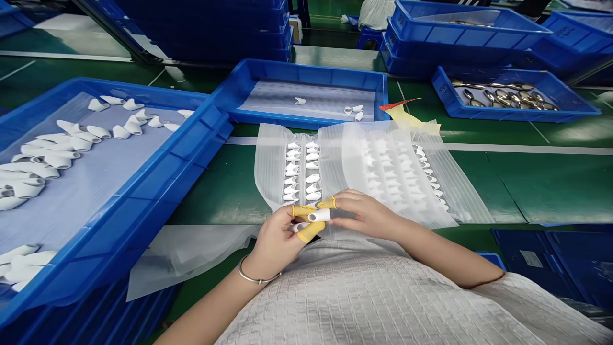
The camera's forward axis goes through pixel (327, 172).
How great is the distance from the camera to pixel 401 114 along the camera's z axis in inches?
21.55

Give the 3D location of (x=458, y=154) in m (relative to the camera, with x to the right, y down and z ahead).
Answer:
(0.460, -0.086, 0.526)

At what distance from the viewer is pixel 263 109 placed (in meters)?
0.55

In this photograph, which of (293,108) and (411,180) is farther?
(293,108)

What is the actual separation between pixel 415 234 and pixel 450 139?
56.9 centimetres

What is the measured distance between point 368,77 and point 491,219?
0.75 m

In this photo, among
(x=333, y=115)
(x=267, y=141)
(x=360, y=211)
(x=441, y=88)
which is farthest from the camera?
(x=441, y=88)

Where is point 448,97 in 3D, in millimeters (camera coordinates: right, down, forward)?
(506, -416, 628)

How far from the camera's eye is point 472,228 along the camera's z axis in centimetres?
128.4

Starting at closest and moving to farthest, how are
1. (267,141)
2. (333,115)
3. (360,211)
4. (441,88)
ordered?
(360,211) < (267,141) < (333,115) < (441,88)

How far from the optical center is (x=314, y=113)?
0.55m

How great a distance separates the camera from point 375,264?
209mm

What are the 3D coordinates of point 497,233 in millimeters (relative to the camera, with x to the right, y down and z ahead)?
(1352, 643, 1195)

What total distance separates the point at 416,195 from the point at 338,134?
0.31 m

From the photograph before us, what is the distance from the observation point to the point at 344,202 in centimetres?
22.6

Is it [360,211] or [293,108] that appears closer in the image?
[360,211]

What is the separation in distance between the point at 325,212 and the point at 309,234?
1.82 inches

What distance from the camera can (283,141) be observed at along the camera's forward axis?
43.9 centimetres

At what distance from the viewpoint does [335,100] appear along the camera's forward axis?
24.00 inches

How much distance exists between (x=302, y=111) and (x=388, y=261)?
0.60 metres

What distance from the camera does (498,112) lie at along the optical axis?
597 millimetres

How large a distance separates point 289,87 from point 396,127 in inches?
20.10

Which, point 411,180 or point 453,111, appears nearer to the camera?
point 411,180
